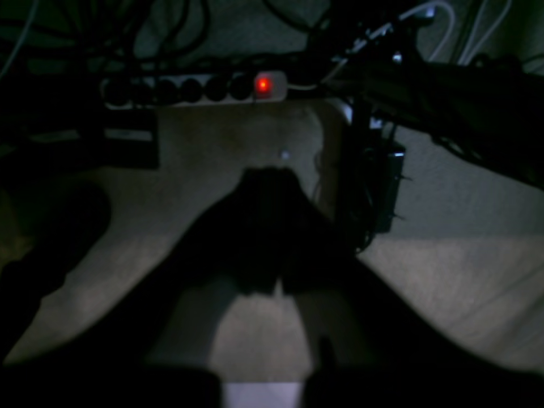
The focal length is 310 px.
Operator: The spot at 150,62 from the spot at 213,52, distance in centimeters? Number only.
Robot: 11.8
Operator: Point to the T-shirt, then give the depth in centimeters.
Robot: not visible
